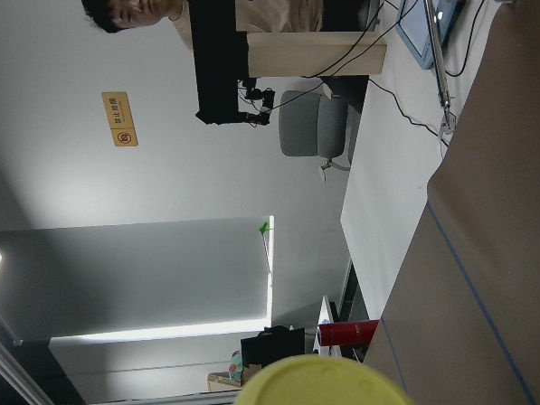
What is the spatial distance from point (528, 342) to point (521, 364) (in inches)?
1.50

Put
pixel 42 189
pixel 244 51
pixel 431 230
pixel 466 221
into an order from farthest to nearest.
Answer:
pixel 42 189
pixel 244 51
pixel 431 230
pixel 466 221

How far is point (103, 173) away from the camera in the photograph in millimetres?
2959

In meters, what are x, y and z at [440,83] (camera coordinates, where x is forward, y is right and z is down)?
(0.827, 0.339, -0.237)

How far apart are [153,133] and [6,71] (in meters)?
0.880

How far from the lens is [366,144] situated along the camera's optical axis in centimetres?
139.6

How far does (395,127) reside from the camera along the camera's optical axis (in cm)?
115.1

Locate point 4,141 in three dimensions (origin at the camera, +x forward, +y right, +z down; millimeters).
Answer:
(2726, -1712, -395)

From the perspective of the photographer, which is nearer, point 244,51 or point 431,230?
point 431,230

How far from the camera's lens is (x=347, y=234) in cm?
167.7

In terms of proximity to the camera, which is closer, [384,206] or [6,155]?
[384,206]

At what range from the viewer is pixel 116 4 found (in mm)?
1378

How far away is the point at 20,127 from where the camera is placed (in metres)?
2.675

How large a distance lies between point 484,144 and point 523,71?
0.115m

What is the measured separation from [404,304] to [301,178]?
7.577 ft

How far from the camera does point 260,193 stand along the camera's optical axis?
322.8 centimetres

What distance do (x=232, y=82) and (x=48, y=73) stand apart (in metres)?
1.769

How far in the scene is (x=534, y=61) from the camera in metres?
0.478

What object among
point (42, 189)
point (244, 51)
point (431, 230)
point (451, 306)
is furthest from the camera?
point (42, 189)

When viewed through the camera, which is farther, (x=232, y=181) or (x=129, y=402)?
(x=232, y=181)

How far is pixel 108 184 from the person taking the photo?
302.7cm

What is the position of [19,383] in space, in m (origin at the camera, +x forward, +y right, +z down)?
(1.057, -0.628, 0.455)

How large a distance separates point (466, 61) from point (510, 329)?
20.03 inches
